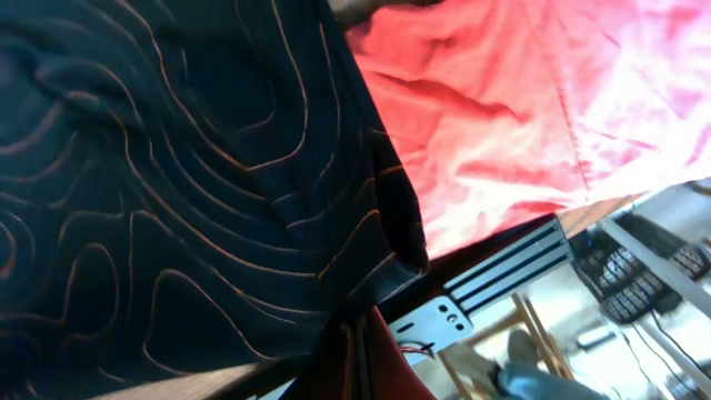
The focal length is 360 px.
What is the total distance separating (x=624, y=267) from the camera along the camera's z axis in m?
1.358

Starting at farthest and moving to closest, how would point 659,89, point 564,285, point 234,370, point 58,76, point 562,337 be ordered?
1. point 562,337
2. point 564,285
3. point 234,370
4. point 659,89
5. point 58,76

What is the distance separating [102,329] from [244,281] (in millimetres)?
102

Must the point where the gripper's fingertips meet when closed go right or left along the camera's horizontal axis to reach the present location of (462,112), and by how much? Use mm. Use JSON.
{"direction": "right", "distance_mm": 67}

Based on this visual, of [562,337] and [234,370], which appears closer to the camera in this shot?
[234,370]

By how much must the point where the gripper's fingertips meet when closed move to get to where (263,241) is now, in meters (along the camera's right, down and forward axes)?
(-0.051, -0.010, 0.115)

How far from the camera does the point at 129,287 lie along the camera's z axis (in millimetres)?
222

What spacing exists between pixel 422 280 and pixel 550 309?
1.569 metres

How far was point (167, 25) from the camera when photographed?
0.170 metres

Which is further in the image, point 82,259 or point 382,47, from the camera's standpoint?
point 82,259

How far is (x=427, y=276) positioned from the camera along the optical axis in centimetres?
30.4

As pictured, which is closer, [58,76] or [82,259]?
[58,76]

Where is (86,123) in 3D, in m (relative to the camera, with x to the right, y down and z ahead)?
(-0.141, -0.040, 0.190)

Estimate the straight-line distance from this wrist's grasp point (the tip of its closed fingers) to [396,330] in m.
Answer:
0.216

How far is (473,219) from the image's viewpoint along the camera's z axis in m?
0.278

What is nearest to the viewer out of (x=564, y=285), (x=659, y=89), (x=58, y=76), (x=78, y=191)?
(x=58, y=76)

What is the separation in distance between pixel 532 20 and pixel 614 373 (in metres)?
2.562

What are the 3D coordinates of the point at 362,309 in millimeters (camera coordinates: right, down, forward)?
(2, 26, 85)

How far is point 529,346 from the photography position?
1.296m

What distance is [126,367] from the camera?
0.230 m

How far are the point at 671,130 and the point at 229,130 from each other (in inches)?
11.66

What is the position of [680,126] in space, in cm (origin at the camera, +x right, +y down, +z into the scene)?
(23.0, -5.1, 25.0)

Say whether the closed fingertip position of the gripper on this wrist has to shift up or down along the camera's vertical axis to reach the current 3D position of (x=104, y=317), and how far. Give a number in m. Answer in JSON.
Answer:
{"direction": "down", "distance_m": 0.041}

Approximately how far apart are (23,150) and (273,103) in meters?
0.139

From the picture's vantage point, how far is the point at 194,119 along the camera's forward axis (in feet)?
0.618

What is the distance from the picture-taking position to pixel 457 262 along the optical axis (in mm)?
297

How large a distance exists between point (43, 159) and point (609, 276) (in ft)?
5.537
